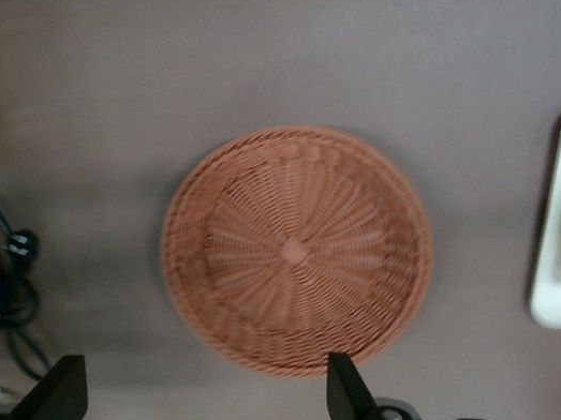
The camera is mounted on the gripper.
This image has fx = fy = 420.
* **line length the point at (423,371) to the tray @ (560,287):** 19 centimeters
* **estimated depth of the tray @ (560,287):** 51 centimeters
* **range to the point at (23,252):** 50 centimeters
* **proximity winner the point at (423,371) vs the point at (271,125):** The point at (271,125)
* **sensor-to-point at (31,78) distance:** 47 centimeters
